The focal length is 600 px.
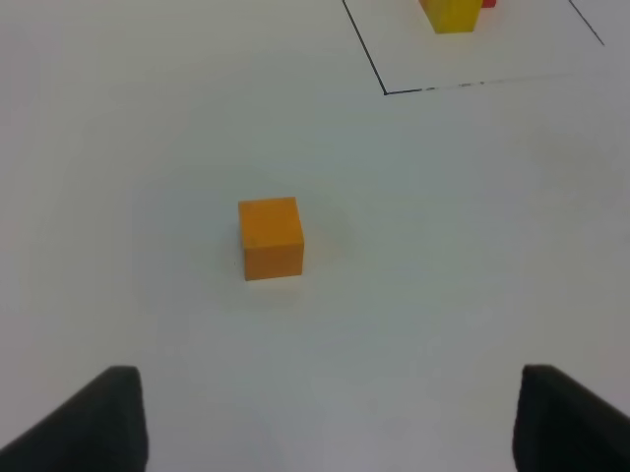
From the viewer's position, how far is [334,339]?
15.29 inches

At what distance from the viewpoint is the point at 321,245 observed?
43.2 centimetres

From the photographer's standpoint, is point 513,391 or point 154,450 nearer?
point 154,450

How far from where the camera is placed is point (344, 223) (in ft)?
1.459

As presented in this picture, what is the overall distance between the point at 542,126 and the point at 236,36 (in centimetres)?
29.1

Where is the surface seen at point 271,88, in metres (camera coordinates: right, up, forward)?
(-0.038, 0.128, 0.531)

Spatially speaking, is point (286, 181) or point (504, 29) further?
point (504, 29)

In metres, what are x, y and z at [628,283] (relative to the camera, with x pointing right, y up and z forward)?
(0.218, -0.035, 0.420)

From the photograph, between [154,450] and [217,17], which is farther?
[217,17]

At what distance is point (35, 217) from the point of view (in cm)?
44.0

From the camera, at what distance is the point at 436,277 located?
0.418 m

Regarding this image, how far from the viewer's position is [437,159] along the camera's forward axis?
486mm

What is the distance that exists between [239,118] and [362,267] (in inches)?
7.03

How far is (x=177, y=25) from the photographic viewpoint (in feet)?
1.912

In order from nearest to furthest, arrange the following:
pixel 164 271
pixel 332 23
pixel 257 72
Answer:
pixel 164 271 → pixel 257 72 → pixel 332 23

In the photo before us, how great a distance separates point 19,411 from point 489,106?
426 millimetres

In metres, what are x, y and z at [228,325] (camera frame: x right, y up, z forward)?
(-0.056, -0.061, 0.392)

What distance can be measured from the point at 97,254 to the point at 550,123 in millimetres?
380

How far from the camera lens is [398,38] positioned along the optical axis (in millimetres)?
580

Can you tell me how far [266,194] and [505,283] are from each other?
0.186m

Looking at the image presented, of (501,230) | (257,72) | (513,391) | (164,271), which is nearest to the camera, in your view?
(513,391)

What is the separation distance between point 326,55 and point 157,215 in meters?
0.231

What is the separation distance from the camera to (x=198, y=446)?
13.60 inches
